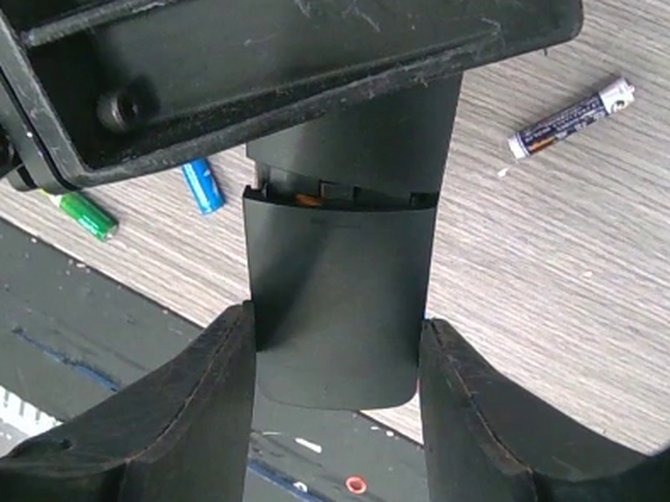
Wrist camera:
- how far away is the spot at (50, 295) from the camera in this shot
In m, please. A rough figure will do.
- approximately 0.34 m
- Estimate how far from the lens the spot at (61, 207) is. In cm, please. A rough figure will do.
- approximately 31 cm
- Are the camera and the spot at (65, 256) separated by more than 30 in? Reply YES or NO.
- NO
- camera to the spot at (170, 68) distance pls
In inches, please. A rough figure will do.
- approximately 4 in
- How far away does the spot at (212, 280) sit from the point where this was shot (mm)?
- approximately 302 mm
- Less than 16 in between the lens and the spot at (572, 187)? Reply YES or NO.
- YES
